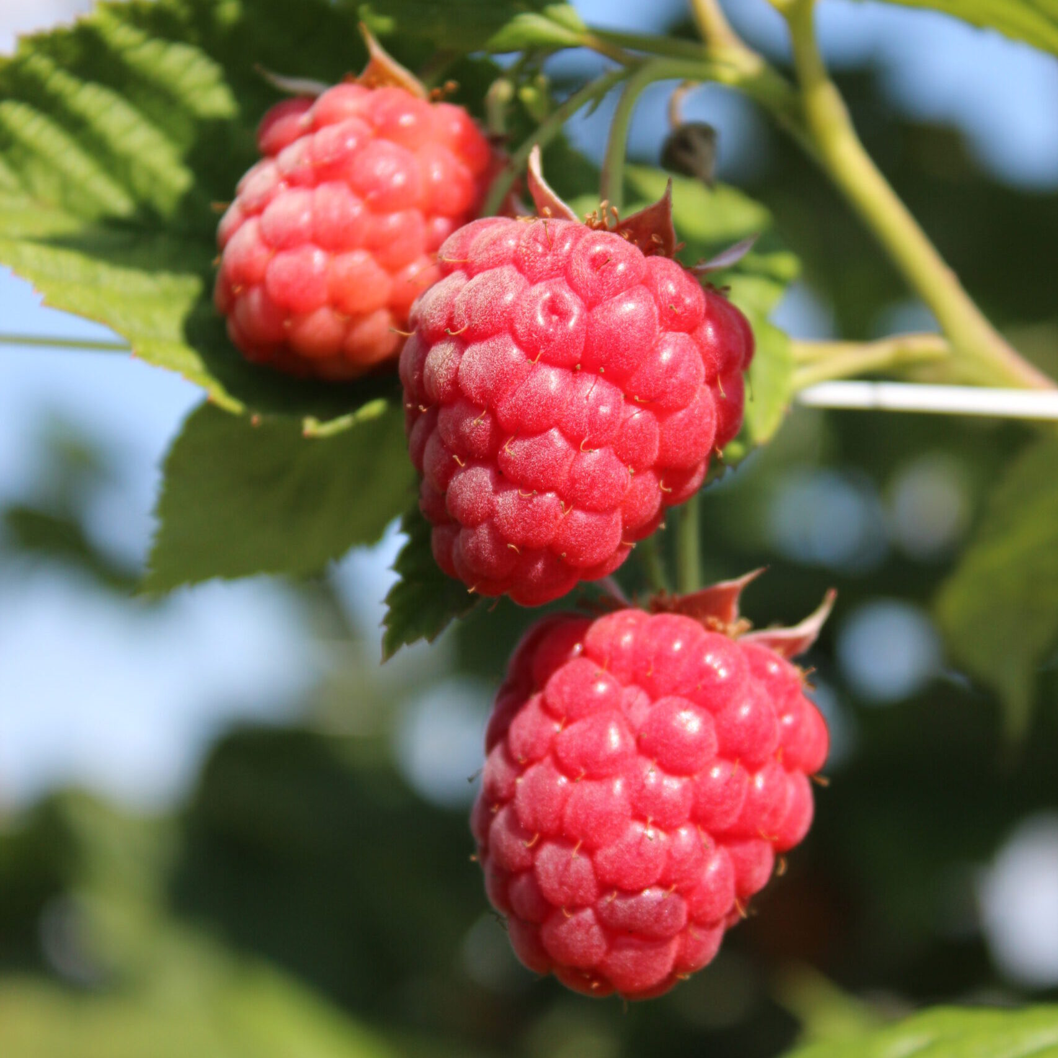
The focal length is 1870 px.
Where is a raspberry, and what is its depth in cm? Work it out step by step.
Position in the image: (562, 399)
Endpoints: (489, 593), (644, 212)
Apparent size = √((644 - 489)² + (593 - 212)²) = 411 px
True size ≈ 2.1 cm
Depth = focal length · true size / apparent size = 1870 · 2.1 / 411 = 9.6 cm
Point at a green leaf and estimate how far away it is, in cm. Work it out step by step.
Position in the image: (275, 495)
Endpoints: (159, 525), (408, 461)
Apparent size = √((408 - 159)² + (525 - 461)²) = 257 px
True size ≈ 1.7 cm
Depth = focal length · true size / apparent size = 1870 · 1.7 / 257 = 12.4 cm
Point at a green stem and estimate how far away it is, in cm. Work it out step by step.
Position in the image: (864, 356)
Endpoints: (795, 370), (949, 345)
Apparent size = √((949 - 795)² + (370 - 345)²) = 156 px
True size ≈ 1.1 cm
Depth = focal length · true size / apparent size = 1870 · 1.1 / 156 = 13.2 cm
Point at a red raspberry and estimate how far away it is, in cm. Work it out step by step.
Position in the image: (642, 791)
Endpoints: (554, 972), (741, 582)
Apparent size = √((741 - 554)² + (972 - 582)²) = 433 px
True size ≈ 2.5 cm
Depth = focal length · true size / apparent size = 1870 · 2.5 / 433 = 10.8 cm
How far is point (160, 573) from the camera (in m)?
0.125
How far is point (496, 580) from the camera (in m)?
0.097
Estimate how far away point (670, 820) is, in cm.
10.5
